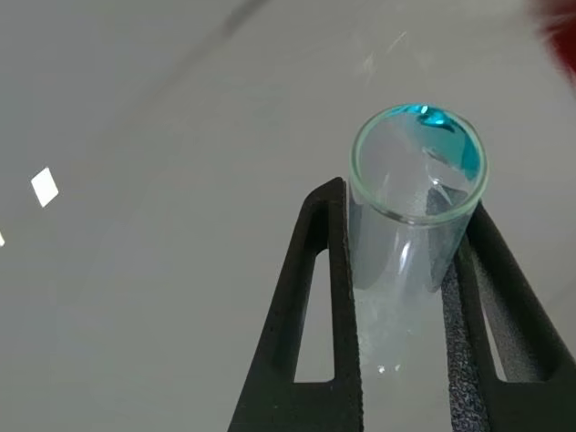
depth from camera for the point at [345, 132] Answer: 45.9 centimetres
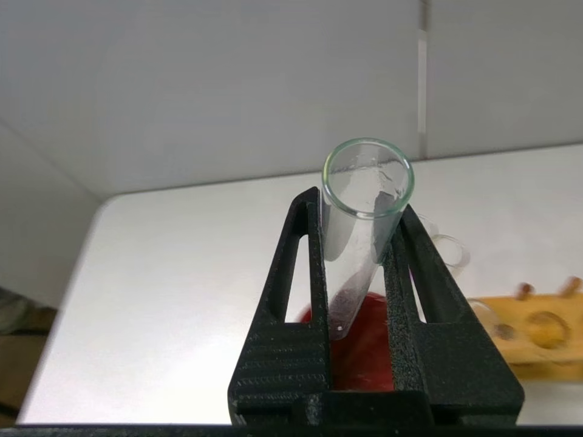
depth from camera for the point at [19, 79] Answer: 35.9 centimetres
